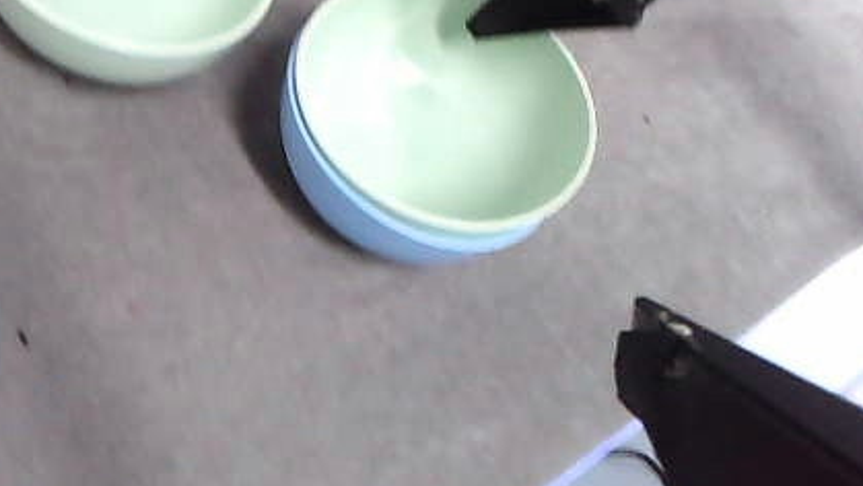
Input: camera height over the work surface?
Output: Around 34.3 centimeters.
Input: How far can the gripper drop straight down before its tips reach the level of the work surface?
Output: Around 23.0 centimeters.
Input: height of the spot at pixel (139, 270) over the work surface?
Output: Around 0.0 centimeters.
